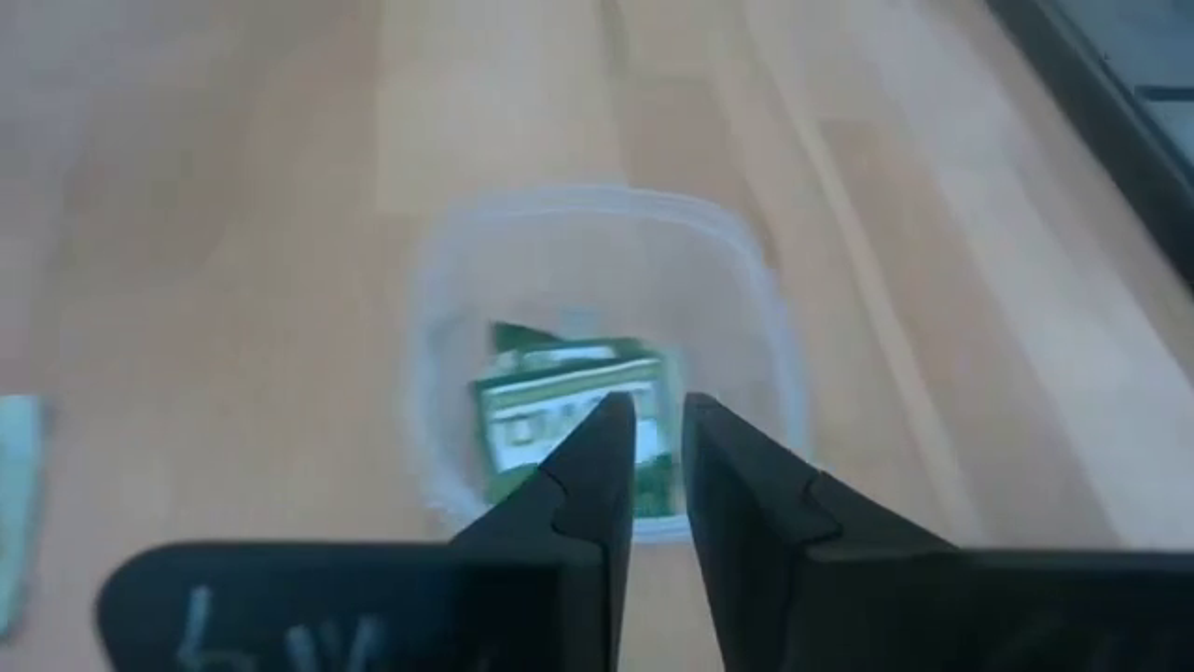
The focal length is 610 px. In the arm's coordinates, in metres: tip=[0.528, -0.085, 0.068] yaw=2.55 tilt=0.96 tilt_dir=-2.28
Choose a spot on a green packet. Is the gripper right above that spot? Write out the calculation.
Green packet: at (532, 402)
Where the gripper would land: (590, 541)
Gap right in the picture ≈ -0.018 m
Gap up in the picture ≈ 0.035 m
Picture right, in the arm's axes = (cos(yaw), sin(yaw)) = (cos(2.55), sin(2.55)) = (-0.830, 0.558)
Picture up, in the arm's axes = (-sin(yaw), cos(yaw)) = (-0.558, -0.830)
Move = gap right · picture right + gap up · picture up = -0.018 · (-0.830, 0.558) + 0.035 · (-0.558, -0.830) = (-0.005, -0.039) m
Target = tip + move = (0.528, -0.085) + (-0.005, -0.039) = (0.523, -0.124) m
Length of the move = √((-0.005)² + (-0.039)²) = 0.039 m
Lined up (within 0.02 m)? 0.039 ≥ 0.02, so no
